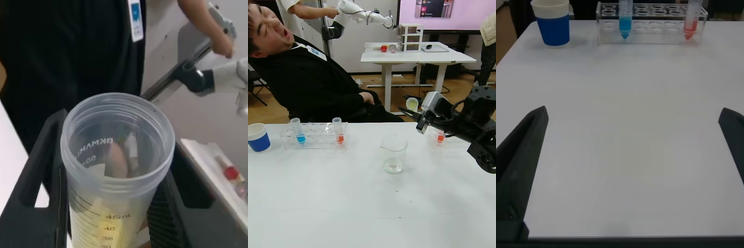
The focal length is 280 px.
**Question:** depth check: the spot at pixel x=226, y=138 vs the spot at pixel x=59, y=87, which is farther
**Answer:** the spot at pixel x=226, y=138

**Question:** How far apart are the spot at pixel x=245, y=130 and the spot at pixel x=59, y=87 in real space, point to point?
**Answer:** about 2.77m

**Question:** What's the depth to the spot at pixel x=198, y=131?
**Answer:** about 3.20m

**Question:** Say which is more distant from the camera: the spot at pixel x=245, y=130 or the spot at pixel x=98, y=86.
**Answer:** the spot at pixel x=245, y=130

**Question:** Depth order question: does the spot at pixel x=188, y=113 come after the spot at pixel x=237, y=209 going away from the camera? Yes or no?
**Answer:** yes

**Question:** Could you work out the distance between the spot at pixel x=237, y=209 and the spot at pixel x=188, y=113?
**Answer:** about 1.95m

